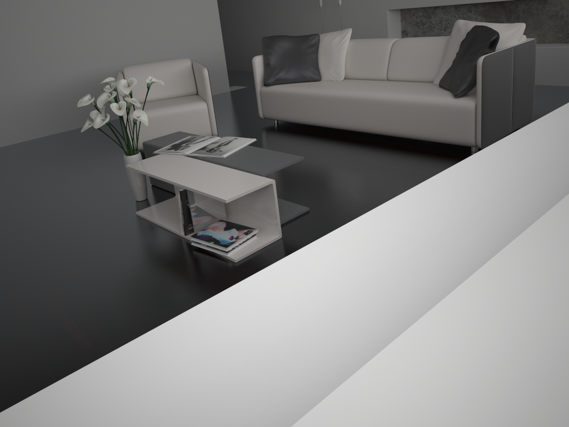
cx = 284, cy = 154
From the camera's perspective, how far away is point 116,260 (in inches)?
94.9

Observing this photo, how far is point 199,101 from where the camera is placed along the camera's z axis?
166 inches

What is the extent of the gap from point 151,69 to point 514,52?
3.08 metres

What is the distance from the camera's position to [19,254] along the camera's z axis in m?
2.60

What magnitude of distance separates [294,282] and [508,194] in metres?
0.30

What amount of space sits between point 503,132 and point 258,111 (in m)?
2.24

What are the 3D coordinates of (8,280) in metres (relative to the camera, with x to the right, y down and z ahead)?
(-1.32, 0.60, 2.34)

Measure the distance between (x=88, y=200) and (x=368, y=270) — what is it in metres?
3.14

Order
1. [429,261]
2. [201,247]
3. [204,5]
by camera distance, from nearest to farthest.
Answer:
[429,261] → [201,247] → [204,5]

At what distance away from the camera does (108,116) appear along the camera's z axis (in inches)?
109

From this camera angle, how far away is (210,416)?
0.32m

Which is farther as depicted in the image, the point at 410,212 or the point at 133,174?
the point at 133,174

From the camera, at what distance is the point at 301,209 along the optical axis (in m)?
2.70

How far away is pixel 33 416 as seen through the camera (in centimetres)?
33

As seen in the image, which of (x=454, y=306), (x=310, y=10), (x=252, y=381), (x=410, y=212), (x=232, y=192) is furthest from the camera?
(x=310, y=10)

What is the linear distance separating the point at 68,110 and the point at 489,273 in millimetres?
5798

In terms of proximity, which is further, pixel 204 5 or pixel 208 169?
pixel 204 5

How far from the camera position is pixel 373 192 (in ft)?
9.43

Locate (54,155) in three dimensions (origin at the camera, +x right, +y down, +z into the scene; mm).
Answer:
(-2125, 11, 4513)

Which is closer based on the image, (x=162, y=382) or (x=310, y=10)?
(x=162, y=382)

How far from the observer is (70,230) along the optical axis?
2826 millimetres

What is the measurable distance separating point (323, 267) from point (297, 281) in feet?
0.11

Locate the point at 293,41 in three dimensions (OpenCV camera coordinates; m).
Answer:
(0.08, -1.06, 4.62)
